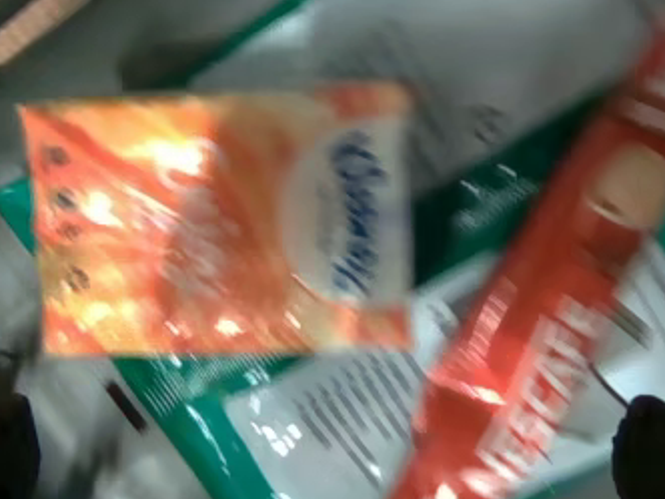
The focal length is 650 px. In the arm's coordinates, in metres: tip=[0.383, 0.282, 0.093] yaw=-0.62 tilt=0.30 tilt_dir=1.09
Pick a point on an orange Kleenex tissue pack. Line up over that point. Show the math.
Orange Kleenex tissue pack: at (223, 231)
Spot straight below the gripper: (320, 348)
Gap right in the image ≈ -0.018 m
Gap up in the image ≈ 0.022 m
Image right, in the arm's axes = (cos(yaw), sin(yaw)) = (cos(-0.62), sin(-0.62)) = (0.814, -0.581)
Image up, in the arm's axes = (-sin(yaw), cos(yaw)) = (0.581, 0.814)
Move = gap right × image right + gap up × image up = -0.018 × (0.814, -0.581) + 0.022 × (0.581, 0.814) = (-0.002, 0.028) m
Goal = tip + move = (0.383, 0.282) + (-0.002, 0.028) = (0.381, 0.310) m
Distance to move = √((-0.002)² + 0.028²) = 0.028 m
Lined up to begin with (within 0.02 m)? 0.028 ≥ 0.02, so no
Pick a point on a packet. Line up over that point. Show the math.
Packet: at (507, 373)
Spot straight below the gripper: (320, 348)
Gap right in the image ≈ 0.041 m
Gap up in the image ≈ -0.010 m
Image right, in the arm's axes = (cos(yaw), sin(yaw)) = (cos(-0.62), sin(-0.62)) = (0.814, -0.581)
Image up, in the arm's axes = (-sin(yaw), cos(yaw)) = (0.581, 0.814)
Move = gap right × image right + gap up × image up = 0.041 × (0.814, -0.581) + (-0.010) × (0.581, 0.814) = (0.028, -0.032) m
Goal = tip + move = (0.383, 0.282) + (0.028, -0.032) = (0.411, 0.250) m
Distance to move = √(0.028² + (-0.032)²) = 0.043 m
Lined up to begin with (within 0.02 m)? 0.043 ≥ 0.02, so no
